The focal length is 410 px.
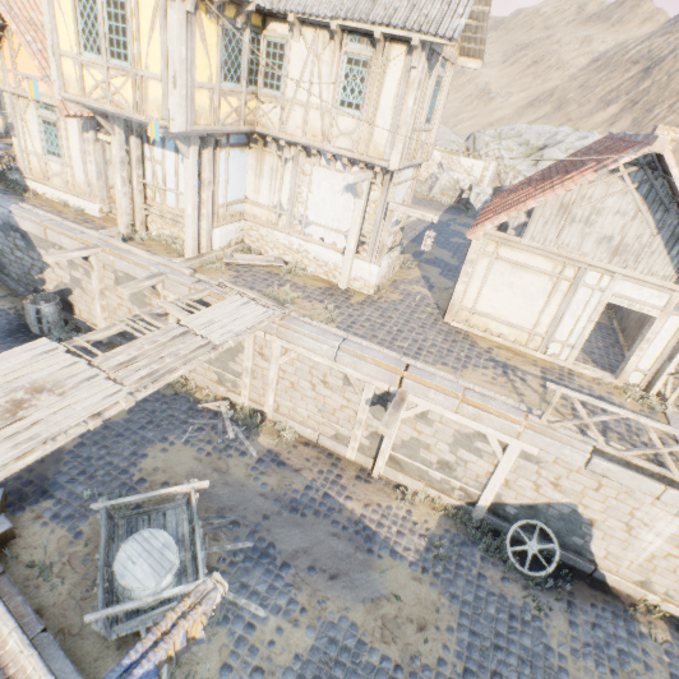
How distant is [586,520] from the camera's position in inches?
375

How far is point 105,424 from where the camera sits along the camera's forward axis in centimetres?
1126

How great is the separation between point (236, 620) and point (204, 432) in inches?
192

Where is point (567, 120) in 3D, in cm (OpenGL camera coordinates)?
(3363, 3236, -5774)

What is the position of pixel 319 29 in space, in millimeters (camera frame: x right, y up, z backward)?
(-501, 7962, -10096)

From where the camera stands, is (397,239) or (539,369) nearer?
(539,369)

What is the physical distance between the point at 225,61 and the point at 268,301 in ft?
20.1

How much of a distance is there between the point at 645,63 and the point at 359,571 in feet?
267

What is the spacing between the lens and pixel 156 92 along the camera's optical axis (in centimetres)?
935

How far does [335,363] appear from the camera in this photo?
10.4m

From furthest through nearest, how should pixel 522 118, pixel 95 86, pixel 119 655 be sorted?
1. pixel 522 118
2. pixel 95 86
3. pixel 119 655

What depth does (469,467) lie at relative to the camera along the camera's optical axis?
10.3 meters

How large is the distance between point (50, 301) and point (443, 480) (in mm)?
13925

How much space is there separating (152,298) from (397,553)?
975 cm

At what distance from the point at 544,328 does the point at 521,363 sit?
1217 millimetres

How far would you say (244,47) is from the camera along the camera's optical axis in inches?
408

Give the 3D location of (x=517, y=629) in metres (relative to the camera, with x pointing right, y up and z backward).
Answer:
(3.73, -6.04, -8.77)

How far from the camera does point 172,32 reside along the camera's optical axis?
8549mm

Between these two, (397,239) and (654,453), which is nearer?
(654,453)

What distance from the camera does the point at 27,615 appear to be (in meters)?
7.25

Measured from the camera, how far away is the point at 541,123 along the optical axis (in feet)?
197

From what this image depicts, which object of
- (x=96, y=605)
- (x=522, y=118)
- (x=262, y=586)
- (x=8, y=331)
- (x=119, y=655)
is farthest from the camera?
(x=522, y=118)

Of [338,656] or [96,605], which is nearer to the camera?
[96,605]
